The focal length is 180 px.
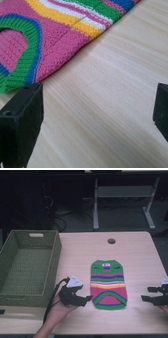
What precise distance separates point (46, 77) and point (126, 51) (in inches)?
3.13

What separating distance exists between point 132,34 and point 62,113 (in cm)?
9.9

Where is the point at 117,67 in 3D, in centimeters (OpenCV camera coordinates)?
(2.9, -1.5, 15.8)

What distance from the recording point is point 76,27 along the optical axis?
0.18 meters

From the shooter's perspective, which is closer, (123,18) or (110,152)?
(110,152)

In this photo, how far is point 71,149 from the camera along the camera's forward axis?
13.3cm

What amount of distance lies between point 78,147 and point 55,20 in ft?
0.46

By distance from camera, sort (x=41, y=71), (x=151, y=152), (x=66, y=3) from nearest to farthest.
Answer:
(x=151, y=152)
(x=41, y=71)
(x=66, y=3)

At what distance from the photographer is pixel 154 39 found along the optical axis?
163 millimetres

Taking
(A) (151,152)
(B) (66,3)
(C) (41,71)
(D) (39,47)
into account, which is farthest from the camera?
(B) (66,3)

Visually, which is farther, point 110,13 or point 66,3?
point 66,3

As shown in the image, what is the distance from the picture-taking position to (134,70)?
0.15 meters

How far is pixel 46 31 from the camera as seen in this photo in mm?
193

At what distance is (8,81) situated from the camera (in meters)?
0.17

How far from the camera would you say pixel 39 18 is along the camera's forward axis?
0.21 metres

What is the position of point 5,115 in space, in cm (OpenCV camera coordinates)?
(-2.9, 1.2, 6.5)

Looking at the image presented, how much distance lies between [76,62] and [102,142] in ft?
0.26

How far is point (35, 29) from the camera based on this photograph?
0.20m

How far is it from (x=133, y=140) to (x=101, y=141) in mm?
22

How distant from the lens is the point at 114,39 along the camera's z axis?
175mm

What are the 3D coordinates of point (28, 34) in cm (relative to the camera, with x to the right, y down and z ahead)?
(-6.4, -5.7, 20.3)

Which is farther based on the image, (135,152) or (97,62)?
(97,62)

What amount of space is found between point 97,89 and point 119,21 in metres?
0.08
